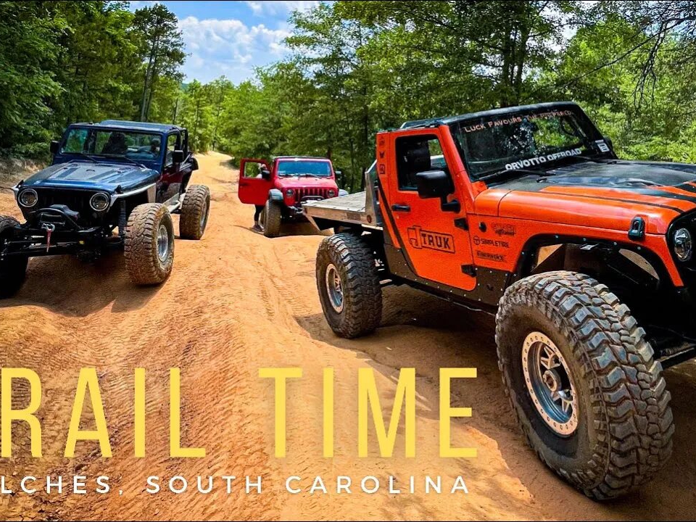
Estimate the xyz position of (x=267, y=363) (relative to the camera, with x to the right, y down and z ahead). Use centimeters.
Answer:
(-66, 85, 496)

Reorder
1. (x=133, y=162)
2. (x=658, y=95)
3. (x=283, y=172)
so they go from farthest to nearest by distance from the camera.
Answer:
(x=283, y=172) > (x=658, y=95) > (x=133, y=162)

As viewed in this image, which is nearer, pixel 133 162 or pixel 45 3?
pixel 133 162

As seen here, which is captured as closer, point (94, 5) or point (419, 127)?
point (419, 127)

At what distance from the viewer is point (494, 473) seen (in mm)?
3367

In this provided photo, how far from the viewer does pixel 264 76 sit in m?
33.4

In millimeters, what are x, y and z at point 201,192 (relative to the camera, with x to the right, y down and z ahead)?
(-2694, -1269, 11135)

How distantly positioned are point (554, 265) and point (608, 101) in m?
8.94

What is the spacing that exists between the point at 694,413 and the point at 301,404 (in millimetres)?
2852

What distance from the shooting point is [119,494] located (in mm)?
3888

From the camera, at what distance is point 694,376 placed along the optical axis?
4.90 meters

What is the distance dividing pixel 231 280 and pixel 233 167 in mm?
51693

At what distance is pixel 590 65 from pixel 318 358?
29.5 feet

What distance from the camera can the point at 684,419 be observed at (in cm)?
410

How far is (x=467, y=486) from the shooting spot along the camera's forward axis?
319cm

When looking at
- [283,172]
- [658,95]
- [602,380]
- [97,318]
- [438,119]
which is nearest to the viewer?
[602,380]

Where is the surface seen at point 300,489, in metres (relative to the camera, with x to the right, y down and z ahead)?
(-0.25, 1.23, 3.22)

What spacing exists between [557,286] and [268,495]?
193cm

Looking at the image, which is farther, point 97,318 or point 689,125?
point 689,125

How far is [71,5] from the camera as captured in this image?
22190 mm

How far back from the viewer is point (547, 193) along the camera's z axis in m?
3.85

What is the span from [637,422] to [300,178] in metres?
12.5

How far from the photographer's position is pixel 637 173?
13.1 ft
